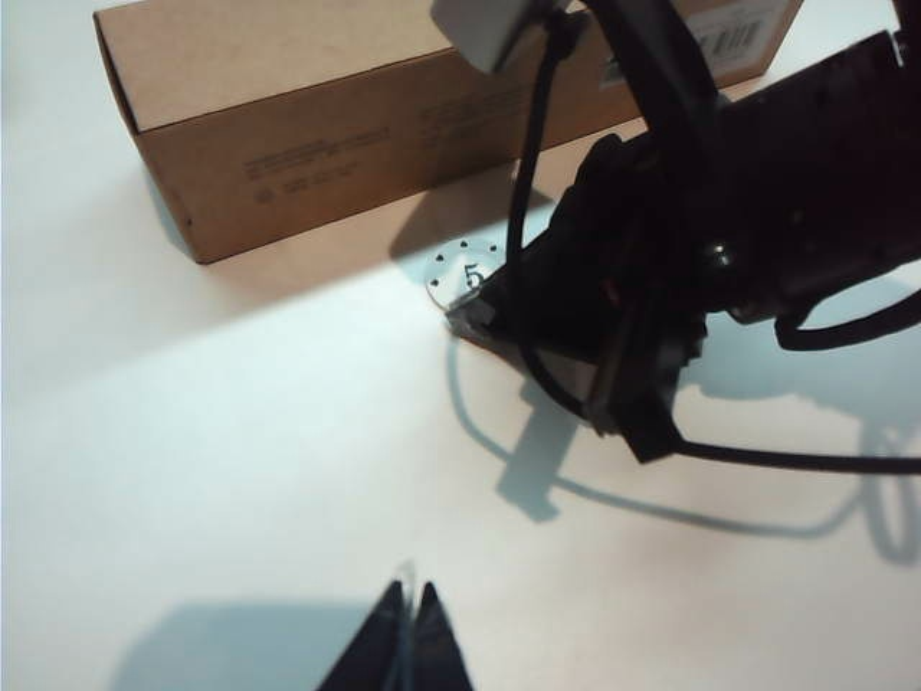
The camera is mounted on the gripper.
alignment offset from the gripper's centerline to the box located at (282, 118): left by 5.5 centimetres / up by 4.0 centimetres
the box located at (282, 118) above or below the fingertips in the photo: above
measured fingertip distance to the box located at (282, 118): 17.6 centimetres
